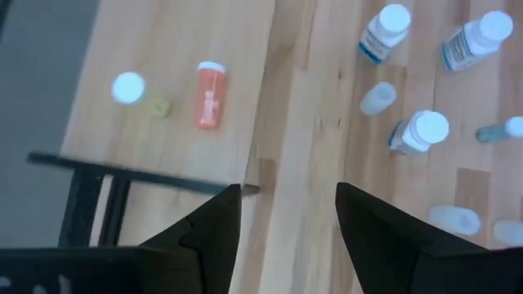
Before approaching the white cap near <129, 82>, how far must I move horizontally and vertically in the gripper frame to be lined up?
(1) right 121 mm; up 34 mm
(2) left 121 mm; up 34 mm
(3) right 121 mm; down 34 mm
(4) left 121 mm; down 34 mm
2
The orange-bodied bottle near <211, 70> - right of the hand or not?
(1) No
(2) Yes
1
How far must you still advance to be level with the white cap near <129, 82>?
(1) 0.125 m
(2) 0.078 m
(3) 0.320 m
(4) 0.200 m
1
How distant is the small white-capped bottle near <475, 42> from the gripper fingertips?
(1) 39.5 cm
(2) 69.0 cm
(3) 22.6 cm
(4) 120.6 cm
1
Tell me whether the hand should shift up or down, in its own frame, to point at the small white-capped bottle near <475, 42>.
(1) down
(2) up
2
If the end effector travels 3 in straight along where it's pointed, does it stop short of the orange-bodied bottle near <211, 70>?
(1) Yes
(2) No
1
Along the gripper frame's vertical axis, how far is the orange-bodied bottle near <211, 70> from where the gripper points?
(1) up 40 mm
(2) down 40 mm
1
